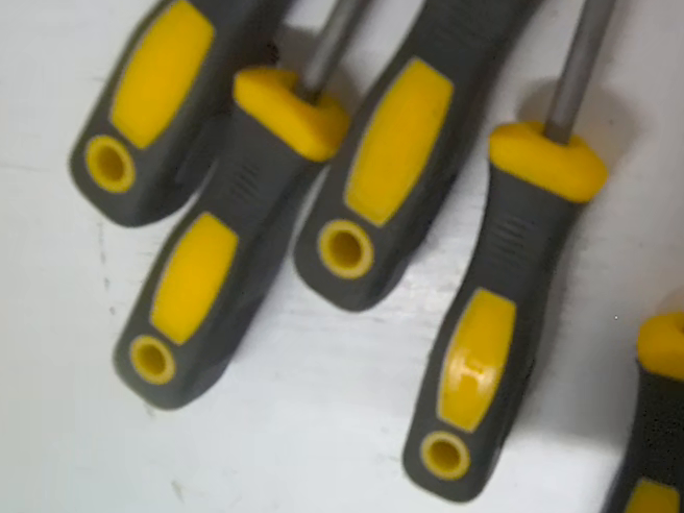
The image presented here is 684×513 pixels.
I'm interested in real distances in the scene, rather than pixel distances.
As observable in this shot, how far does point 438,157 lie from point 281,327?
0.052 metres

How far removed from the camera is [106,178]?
125 mm

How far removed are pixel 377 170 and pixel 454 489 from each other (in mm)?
49

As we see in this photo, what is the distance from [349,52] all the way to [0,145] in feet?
0.243

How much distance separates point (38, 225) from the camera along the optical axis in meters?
0.158

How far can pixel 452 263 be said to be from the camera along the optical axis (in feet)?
0.384

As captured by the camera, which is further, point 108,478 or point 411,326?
point 108,478

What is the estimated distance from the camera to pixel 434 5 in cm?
9.4

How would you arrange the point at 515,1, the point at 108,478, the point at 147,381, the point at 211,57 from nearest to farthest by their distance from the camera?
the point at 515,1 → the point at 211,57 → the point at 147,381 → the point at 108,478

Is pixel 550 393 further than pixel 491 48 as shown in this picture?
Yes

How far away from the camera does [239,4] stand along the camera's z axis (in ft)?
0.353

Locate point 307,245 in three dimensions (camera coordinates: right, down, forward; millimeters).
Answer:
(-4, -2, 111)

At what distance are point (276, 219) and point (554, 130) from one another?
46 millimetres

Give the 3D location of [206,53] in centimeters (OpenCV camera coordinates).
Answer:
(-1.7, -2.7, 11.1)

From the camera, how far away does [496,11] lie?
0.297 ft

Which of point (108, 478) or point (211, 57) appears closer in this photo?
point (211, 57)

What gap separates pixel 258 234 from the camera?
0.390 feet

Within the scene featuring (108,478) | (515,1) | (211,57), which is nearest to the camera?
(515,1)

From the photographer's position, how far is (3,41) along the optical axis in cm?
14.6

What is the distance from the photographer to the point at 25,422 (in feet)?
0.598

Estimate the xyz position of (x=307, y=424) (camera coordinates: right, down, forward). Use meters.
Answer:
(-0.005, 0.030, 0.145)

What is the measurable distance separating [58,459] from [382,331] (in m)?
0.089

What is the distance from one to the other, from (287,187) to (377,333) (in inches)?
1.17
